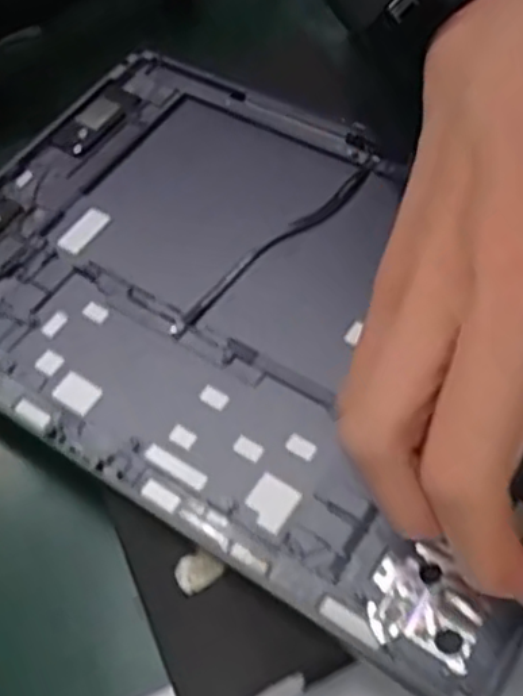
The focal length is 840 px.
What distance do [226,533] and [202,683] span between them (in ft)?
0.13

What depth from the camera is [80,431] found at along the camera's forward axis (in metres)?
0.28

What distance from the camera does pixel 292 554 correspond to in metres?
0.24

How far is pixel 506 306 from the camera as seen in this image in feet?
0.61

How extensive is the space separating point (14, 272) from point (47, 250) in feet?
0.05

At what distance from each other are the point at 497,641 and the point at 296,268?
143mm

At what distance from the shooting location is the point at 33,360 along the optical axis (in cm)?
29.7

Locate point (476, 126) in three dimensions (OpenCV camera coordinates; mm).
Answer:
(59, -61, 225)

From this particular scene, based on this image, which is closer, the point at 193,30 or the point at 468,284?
the point at 468,284

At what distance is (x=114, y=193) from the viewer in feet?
1.11

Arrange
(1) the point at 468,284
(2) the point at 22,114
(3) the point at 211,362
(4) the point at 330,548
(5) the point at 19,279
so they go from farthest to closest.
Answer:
(2) the point at 22,114
(5) the point at 19,279
(3) the point at 211,362
(4) the point at 330,548
(1) the point at 468,284

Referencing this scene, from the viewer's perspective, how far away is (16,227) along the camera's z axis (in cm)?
33.1

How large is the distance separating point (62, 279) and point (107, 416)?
64 mm

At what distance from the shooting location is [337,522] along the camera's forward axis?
0.810ft

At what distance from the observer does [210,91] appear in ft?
1.18

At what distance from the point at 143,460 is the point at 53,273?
0.09 metres

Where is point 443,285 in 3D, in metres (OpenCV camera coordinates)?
(0.045, -0.015, 0.205)

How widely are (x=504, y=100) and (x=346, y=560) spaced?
13.6 cm

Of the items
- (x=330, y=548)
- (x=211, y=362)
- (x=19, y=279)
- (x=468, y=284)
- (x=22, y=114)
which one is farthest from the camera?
(x=22, y=114)

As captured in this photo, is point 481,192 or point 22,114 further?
point 22,114

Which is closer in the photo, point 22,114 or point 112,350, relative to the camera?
point 112,350

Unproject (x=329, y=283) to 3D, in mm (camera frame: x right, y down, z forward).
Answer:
(24, -23, 300)

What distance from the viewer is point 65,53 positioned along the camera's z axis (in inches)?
16.32
